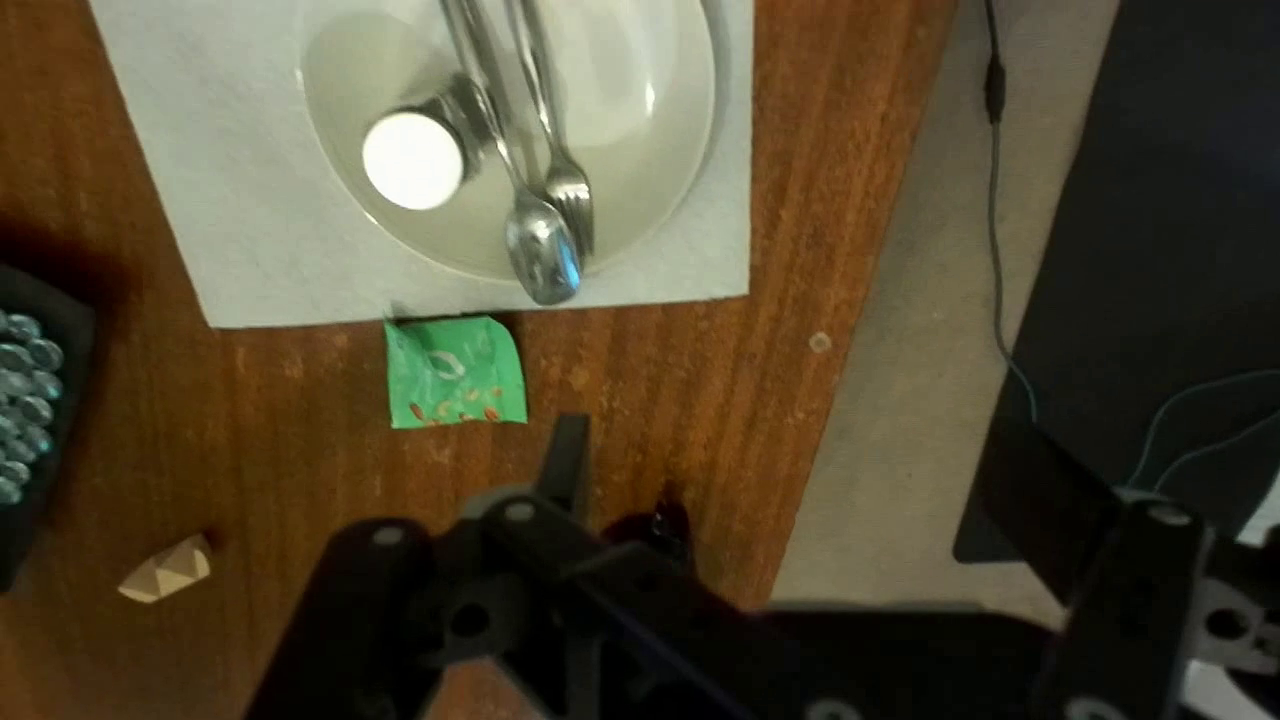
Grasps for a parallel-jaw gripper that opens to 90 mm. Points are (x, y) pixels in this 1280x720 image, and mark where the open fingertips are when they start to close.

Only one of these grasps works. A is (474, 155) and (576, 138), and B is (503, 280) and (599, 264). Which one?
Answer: B

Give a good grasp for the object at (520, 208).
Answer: [[491, 247], [596, 235]]

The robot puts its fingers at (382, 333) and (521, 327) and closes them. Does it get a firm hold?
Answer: Yes

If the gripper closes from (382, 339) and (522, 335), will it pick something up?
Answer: Yes

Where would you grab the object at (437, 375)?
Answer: [[419, 310], [446, 427]]

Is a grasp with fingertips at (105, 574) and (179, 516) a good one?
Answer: No

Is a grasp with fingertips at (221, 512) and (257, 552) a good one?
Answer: No

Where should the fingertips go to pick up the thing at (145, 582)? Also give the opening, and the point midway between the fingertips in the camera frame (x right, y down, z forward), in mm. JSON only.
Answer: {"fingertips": [[139, 529], [212, 590]], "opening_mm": 72, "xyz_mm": [-350, 148, 549]}

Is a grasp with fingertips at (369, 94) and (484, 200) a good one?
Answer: Yes

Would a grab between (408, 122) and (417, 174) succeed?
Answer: No

